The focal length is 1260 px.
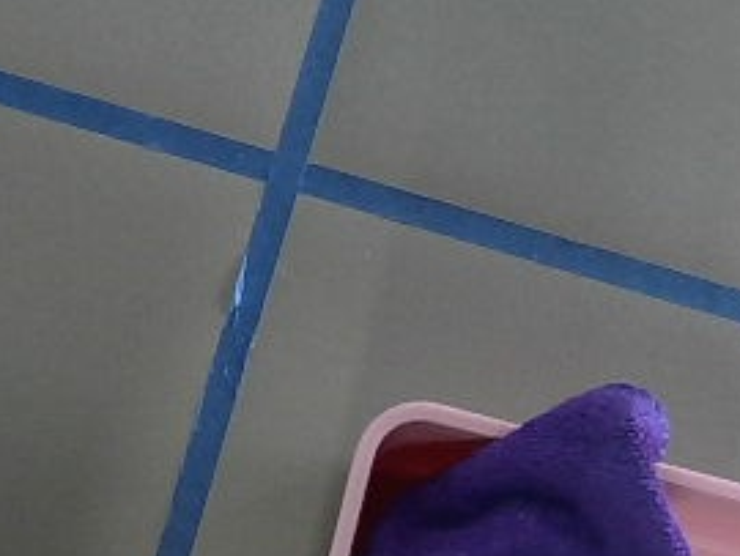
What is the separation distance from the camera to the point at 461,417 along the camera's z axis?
0.939ft

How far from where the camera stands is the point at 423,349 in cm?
39.3

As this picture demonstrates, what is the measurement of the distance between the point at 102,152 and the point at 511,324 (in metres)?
0.137

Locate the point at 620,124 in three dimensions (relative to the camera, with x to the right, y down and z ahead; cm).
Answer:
(8.0, -4.9, 41.2)

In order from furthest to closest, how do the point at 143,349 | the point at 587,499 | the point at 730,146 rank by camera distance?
the point at 730,146, the point at 143,349, the point at 587,499

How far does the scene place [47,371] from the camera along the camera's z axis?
0.379 meters

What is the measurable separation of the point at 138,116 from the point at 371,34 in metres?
0.078

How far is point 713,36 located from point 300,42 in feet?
0.442

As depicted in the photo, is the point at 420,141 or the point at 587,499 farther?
the point at 420,141

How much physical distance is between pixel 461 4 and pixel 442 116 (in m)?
0.037

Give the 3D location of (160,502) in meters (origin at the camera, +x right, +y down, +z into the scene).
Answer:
(-0.063, 0.068, 0.376)

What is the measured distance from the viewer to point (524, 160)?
406 mm

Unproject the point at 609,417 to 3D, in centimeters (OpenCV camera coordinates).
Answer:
(5.1, 3.0, 26.9)

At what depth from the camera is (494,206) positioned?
0.403 meters

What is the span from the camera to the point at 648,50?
0.417m

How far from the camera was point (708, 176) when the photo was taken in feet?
1.353

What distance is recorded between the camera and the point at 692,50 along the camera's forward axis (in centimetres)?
41.8

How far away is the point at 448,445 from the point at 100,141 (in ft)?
0.515

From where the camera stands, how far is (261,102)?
0.399 metres

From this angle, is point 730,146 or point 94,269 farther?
point 730,146

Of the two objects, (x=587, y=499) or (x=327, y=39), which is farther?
(x=327, y=39)

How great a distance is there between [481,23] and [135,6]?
0.109 m

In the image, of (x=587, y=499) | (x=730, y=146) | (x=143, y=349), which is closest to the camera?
(x=587, y=499)
